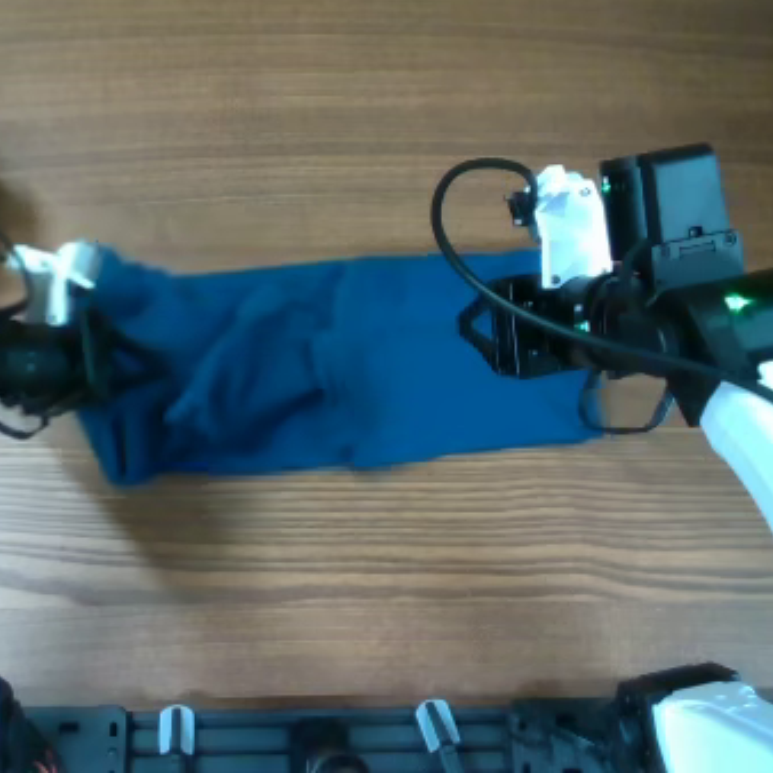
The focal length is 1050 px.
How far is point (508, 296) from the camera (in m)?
0.670
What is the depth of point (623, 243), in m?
0.599
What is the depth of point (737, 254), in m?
0.571
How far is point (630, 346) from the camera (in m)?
0.614
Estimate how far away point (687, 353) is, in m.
0.524
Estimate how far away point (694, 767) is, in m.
0.642
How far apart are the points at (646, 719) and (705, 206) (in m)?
0.346
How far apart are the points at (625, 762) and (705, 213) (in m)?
0.383
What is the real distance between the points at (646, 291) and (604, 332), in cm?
3.7
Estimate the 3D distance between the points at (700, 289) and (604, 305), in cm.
11.0
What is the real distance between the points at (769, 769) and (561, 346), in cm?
26.6
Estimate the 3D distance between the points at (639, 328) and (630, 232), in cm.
7.0
